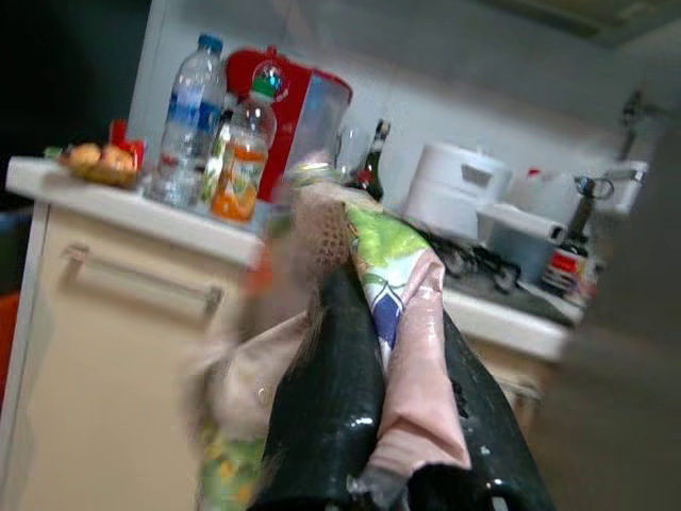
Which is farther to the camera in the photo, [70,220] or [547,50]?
[547,50]

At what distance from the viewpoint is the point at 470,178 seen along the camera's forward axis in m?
0.78

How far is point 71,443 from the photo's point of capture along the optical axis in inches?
22.66

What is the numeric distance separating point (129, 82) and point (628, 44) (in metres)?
1.04

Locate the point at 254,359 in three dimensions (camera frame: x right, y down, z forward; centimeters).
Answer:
(-2.3, 2.8, 11.3)

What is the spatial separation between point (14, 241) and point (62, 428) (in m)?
0.26

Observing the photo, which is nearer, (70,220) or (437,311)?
(437,311)

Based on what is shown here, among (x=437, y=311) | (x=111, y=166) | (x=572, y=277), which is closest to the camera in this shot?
(x=437, y=311)

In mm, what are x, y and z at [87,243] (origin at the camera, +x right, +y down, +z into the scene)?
(-311, -10, 522)

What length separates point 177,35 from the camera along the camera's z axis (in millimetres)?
911

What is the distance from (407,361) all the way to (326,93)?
0.81 metres

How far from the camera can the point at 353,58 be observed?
904mm

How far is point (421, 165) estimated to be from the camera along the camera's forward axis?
823 millimetres

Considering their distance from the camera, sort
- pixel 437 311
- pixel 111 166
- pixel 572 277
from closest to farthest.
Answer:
pixel 437 311 < pixel 111 166 < pixel 572 277

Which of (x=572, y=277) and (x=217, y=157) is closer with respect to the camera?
(x=217, y=157)

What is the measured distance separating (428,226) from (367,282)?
2.500 ft

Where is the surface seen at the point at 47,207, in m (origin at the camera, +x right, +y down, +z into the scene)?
(-0.356, -0.054, 0.514)

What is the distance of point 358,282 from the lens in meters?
0.07

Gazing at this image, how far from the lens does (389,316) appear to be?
0.07 m

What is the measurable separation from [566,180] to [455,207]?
10.08 inches

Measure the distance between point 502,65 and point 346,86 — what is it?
0.35 m

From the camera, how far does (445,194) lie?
794mm

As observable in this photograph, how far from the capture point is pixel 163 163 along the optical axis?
1.718 feet
